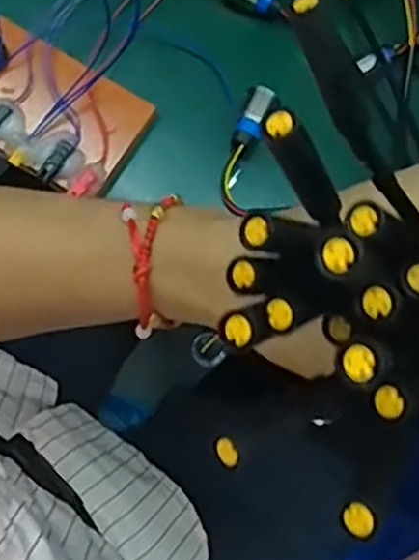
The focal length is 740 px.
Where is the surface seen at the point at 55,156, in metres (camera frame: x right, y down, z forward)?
(-0.089, -0.071, 0.419)

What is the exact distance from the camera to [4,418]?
17.95 inches

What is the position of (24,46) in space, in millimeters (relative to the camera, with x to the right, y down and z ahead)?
(-110, -139, 429)

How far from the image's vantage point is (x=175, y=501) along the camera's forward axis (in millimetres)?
519

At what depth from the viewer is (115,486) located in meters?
0.473

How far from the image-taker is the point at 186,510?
524 mm

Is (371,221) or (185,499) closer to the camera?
(371,221)

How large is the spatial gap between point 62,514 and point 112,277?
165mm

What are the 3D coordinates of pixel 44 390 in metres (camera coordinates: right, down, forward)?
(-0.116, 0.077, 0.529)

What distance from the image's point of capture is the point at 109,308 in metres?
0.303

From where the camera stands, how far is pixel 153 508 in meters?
0.488

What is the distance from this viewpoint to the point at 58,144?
42.0cm

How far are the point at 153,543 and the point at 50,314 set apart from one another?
22.5 cm

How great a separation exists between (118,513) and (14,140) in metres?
0.233

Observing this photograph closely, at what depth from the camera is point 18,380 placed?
1.727 ft

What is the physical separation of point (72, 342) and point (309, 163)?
0.435 meters

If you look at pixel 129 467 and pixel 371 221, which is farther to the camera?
pixel 129 467

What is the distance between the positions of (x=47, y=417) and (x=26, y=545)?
0.657ft

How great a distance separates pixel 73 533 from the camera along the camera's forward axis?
38.1 cm
